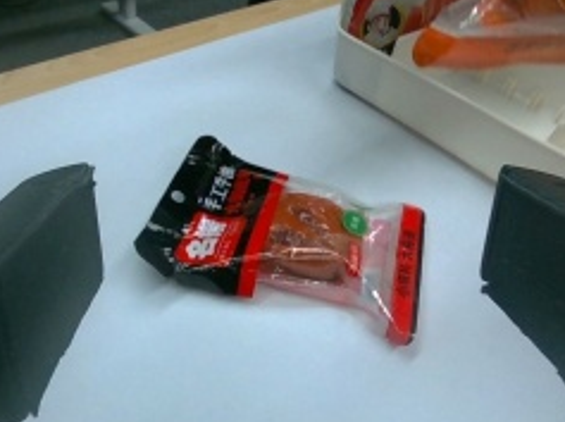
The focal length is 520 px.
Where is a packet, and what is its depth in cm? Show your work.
Location: (251, 225)
Opposite edges: (160, 197), (417, 285)
Size in pixels = sqrt((417 - 160)^2 + (285 - 197)^2) = 272 px
Real size ≈ 15.3 cm
Depth = focal length * real size / size in pixels = 520 * 15.3 / 272 = 29.2 cm
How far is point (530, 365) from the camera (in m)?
0.268
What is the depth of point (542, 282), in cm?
8.7
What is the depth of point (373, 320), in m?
0.277
